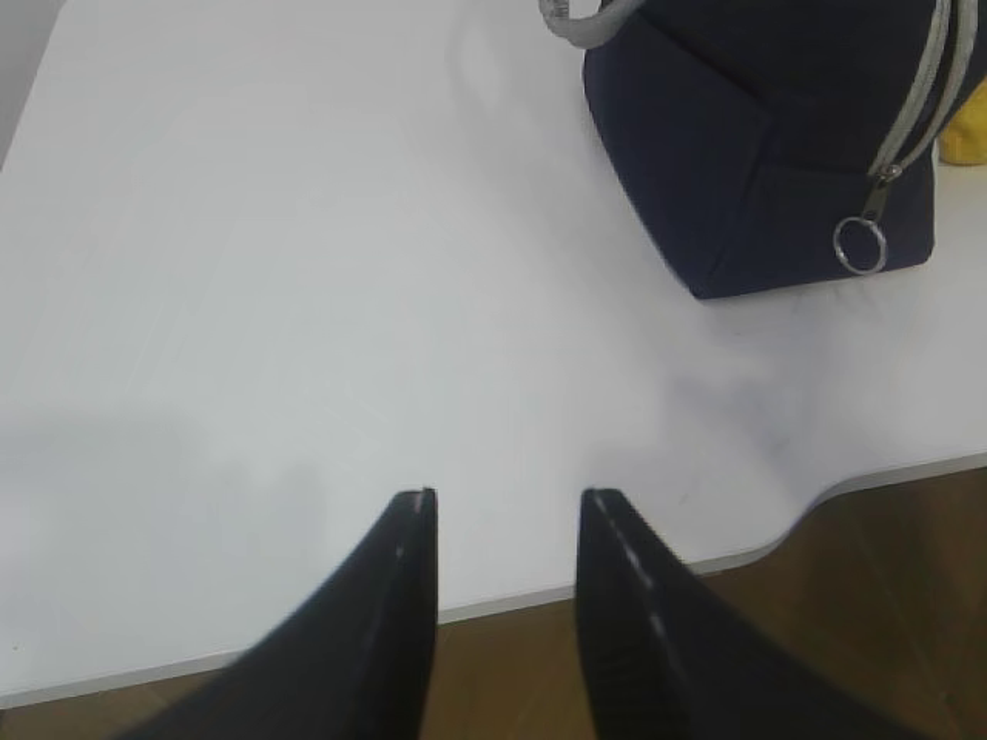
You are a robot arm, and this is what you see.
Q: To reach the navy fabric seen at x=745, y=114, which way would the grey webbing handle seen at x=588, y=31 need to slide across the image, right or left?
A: right
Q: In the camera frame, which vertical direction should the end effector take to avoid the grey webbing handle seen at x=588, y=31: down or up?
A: down
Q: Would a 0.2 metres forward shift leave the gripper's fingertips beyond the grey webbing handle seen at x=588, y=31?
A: no
